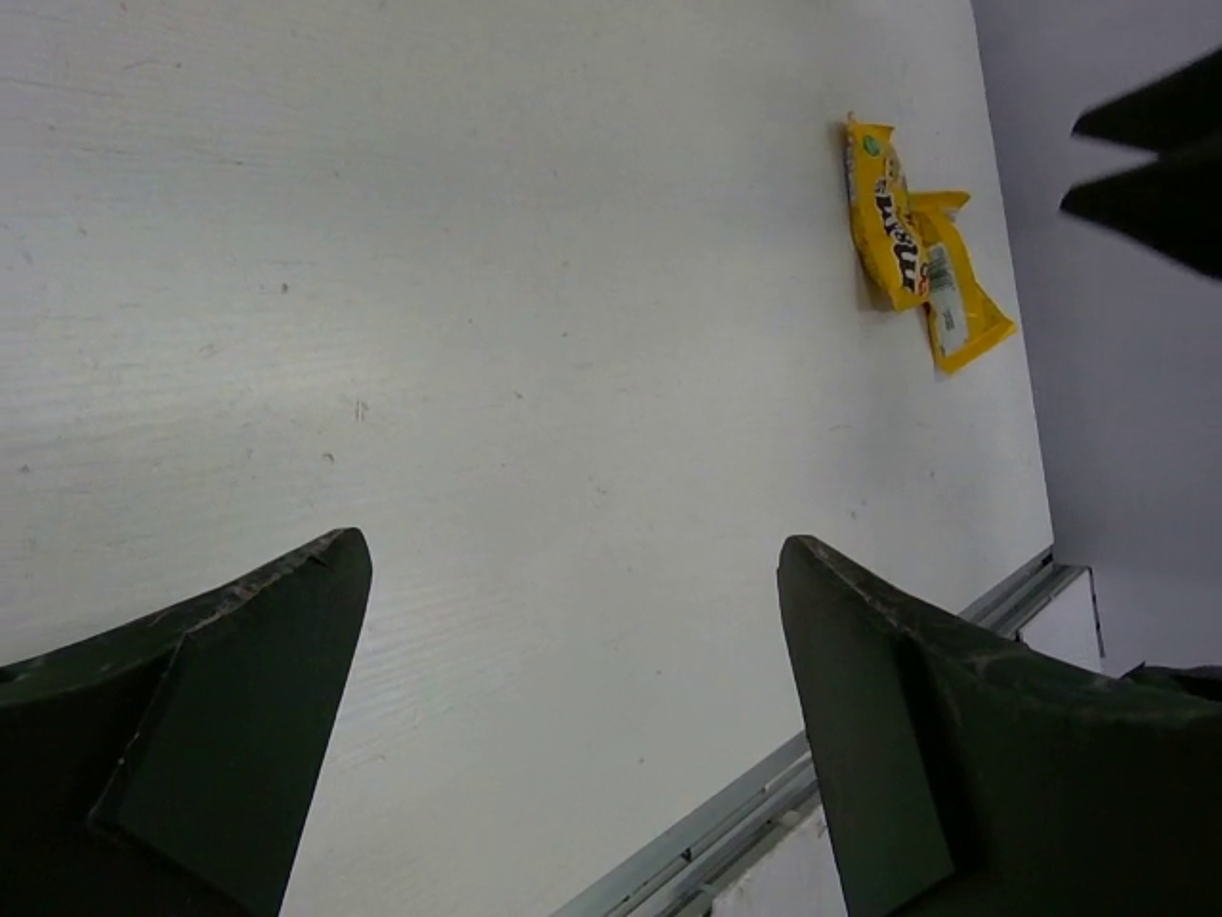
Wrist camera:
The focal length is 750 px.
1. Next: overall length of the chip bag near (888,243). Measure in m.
About 0.12 m.
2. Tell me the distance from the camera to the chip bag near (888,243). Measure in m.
About 0.47 m.
